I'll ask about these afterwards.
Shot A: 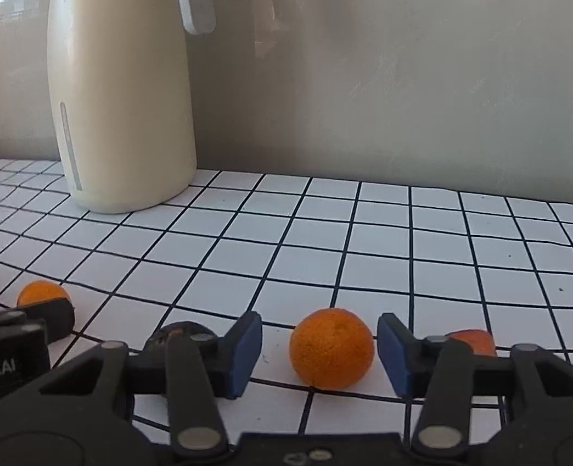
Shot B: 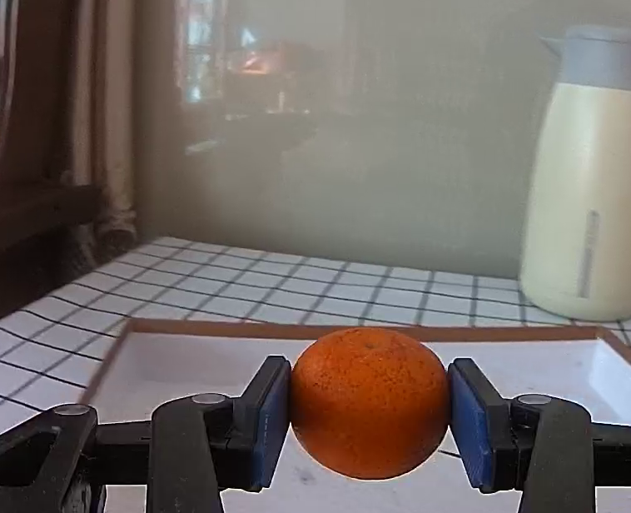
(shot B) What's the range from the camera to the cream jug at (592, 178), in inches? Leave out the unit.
20.1
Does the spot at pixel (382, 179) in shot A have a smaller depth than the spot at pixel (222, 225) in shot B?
yes
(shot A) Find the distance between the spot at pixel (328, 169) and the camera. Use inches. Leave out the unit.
16.6
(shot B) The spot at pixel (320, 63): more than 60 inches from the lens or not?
no
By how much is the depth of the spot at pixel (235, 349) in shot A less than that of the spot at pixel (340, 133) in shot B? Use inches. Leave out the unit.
24.0
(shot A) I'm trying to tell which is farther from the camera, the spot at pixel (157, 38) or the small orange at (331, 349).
spot at pixel (157, 38)
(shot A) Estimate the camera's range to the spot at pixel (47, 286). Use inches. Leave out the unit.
8.5
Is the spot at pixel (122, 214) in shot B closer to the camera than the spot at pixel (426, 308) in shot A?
no
